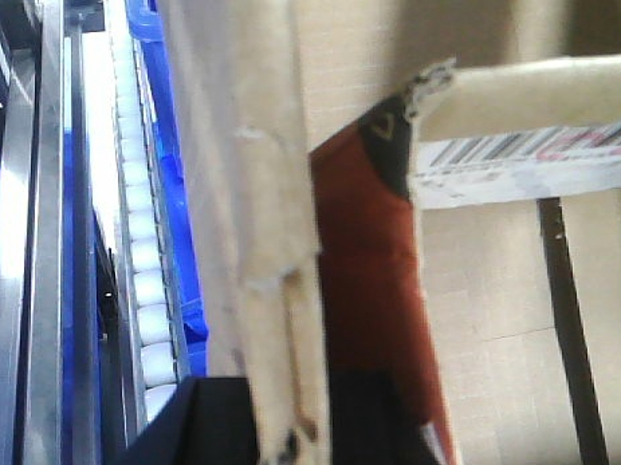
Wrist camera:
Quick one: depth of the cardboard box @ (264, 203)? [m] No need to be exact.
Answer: Approximately 0.08 meters
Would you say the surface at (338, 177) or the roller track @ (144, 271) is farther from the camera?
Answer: The roller track @ (144, 271)
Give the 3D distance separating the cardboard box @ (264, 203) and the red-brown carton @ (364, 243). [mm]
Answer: Approximately 36 millimeters
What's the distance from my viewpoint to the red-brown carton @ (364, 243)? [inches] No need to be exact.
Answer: Approximately 4 inches
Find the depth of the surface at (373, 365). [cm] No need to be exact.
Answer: Approximately 11 centimeters
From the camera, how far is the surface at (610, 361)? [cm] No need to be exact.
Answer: Approximately 29 centimeters
